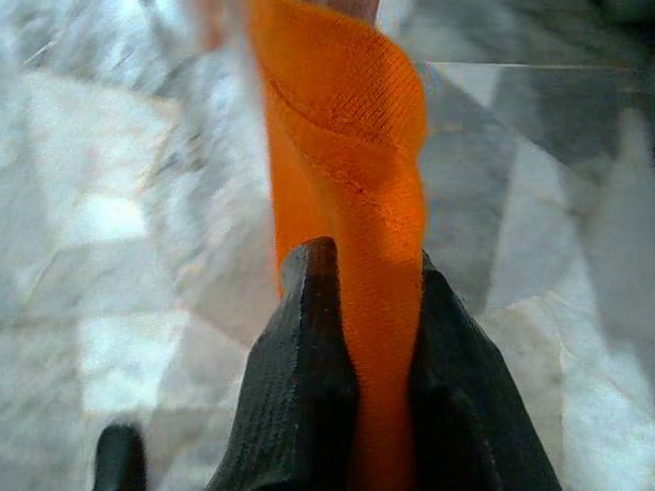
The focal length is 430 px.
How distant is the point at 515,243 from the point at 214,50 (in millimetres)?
674

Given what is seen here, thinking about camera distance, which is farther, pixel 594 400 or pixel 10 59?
pixel 10 59

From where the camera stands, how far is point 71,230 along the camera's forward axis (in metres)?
0.750

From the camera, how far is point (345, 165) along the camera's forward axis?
6.4cm

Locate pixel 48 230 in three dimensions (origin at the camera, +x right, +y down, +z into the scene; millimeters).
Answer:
(-488, -26, 752)

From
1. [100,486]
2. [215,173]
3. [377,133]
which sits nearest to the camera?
[377,133]

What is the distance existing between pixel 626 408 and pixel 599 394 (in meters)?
0.042

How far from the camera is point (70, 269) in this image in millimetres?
728

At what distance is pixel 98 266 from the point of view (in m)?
0.728

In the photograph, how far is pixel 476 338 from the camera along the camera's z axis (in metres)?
0.061

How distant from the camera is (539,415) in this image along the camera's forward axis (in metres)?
0.661

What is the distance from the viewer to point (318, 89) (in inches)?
2.66

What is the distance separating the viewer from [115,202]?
763 millimetres

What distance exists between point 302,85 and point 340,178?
1.8cm

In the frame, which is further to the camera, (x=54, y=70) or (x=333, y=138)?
(x=54, y=70)

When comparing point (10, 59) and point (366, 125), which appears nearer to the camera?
point (366, 125)

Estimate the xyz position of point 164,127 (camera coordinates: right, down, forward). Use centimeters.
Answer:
(-30.5, -22.0, 80.5)

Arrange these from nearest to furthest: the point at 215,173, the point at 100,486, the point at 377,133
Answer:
the point at 377,133 < the point at 100,486 < the point at 215,173

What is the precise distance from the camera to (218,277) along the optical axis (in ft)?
2.342

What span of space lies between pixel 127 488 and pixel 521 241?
0.720 metres

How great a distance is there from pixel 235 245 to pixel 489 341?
0.689 m

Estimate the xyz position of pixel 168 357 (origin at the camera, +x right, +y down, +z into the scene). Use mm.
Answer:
(-250, 177, 679)
